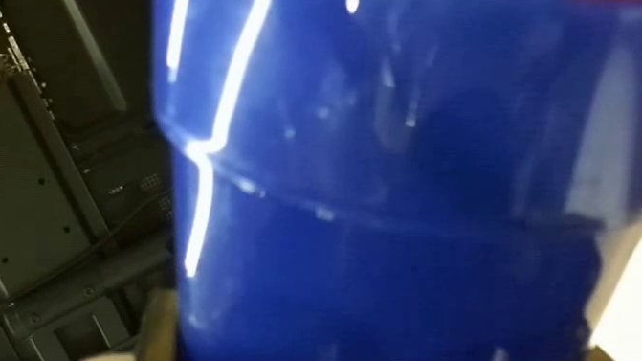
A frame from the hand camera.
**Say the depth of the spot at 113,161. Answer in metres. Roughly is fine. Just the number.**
1.02

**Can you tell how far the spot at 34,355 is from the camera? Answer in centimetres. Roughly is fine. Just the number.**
95

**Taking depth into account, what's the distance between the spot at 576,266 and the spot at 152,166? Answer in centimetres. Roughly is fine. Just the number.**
98

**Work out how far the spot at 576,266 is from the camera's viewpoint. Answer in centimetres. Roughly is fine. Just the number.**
10

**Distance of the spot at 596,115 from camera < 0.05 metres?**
no

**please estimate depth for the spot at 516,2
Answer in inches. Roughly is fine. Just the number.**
3

